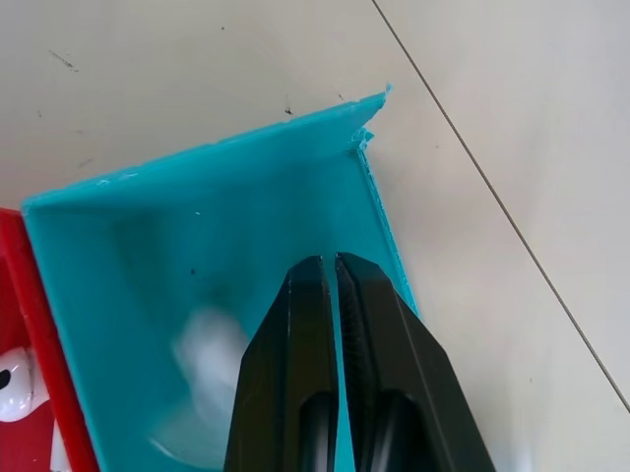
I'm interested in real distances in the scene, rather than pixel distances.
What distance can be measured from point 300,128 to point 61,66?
5.08 inches

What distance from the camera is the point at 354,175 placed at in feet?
0.509

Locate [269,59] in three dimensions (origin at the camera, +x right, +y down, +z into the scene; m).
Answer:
(-0.017, -0.075, 0.164)

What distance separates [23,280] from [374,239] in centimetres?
11.4

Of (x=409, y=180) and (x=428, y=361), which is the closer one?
(x=428, y=361)

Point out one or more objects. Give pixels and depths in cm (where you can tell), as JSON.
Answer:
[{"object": "blue tray", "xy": [149, 226]}, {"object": "blurred earbud", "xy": [207, 354], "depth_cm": 14.7}]

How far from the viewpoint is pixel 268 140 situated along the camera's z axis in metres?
0.105

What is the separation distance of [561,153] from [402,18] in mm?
90

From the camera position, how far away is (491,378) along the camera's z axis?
162mm

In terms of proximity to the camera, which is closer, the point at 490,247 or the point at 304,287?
the point at 304,287

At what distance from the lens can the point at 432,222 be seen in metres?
0.161

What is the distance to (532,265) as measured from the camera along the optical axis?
0.542 feet

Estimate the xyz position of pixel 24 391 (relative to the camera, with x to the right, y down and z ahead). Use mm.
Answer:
(-95, 52, 127)

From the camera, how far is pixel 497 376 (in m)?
0.163

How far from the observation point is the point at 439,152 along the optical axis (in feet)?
0.533

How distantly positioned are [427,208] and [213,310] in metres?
0.096

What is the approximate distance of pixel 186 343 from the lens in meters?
0.145
